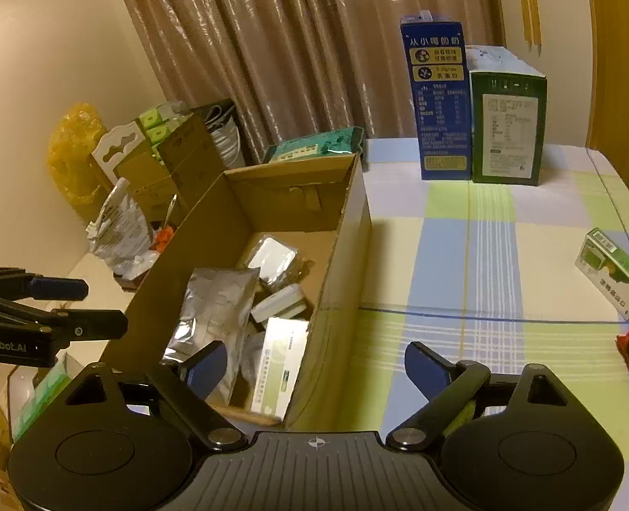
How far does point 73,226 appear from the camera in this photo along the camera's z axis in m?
1.28

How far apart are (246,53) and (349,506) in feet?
5.55

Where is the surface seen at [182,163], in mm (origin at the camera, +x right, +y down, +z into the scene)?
(-521, -366, 1133)

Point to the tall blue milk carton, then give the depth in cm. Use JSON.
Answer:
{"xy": [441, 101], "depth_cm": 41.8}

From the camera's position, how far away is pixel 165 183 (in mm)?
1082

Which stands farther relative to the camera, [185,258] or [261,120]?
[261,120]

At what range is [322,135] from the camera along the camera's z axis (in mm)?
648

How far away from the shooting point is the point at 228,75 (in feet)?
4.58

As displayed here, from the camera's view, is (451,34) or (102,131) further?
(102,131)

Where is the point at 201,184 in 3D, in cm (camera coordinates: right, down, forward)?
(-48.1, -30.4, 126.0)

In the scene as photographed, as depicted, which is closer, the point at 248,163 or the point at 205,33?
the point at 205,33

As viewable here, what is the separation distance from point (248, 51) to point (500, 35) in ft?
3.88

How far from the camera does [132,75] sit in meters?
1.46

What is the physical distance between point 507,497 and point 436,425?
0.03 m

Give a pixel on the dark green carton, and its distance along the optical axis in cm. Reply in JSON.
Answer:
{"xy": [507, 131], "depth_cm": 40.4}

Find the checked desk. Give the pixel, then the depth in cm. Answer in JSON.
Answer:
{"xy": [485, 248], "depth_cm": 39.3}

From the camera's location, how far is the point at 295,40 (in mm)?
1238

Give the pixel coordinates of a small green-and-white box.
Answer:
(615, 273)

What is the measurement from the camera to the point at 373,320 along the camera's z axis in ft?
1.21

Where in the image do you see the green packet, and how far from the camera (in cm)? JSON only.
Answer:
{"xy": [317, 147], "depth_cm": 61.1}

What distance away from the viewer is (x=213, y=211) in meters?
0.44

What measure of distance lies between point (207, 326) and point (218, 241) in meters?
0.17
